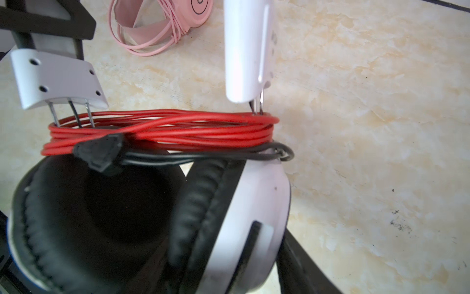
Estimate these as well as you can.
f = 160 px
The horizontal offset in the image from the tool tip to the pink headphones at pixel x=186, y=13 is 7 cm left.
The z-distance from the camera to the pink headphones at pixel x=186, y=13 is 31 cm.
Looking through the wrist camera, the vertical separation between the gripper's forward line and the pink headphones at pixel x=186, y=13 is 14 cm up.
